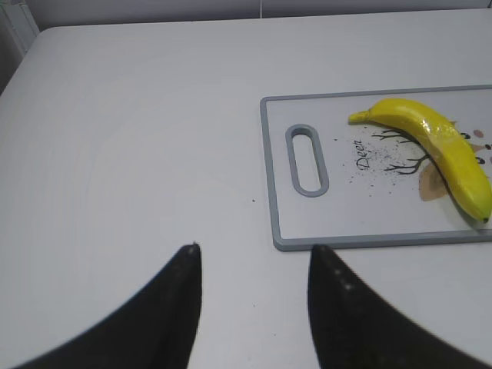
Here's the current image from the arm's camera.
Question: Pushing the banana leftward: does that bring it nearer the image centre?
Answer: yes

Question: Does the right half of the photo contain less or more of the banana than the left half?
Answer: more

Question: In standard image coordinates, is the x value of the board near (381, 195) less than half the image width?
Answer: no

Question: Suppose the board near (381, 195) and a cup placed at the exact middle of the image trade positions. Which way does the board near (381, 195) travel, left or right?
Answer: left

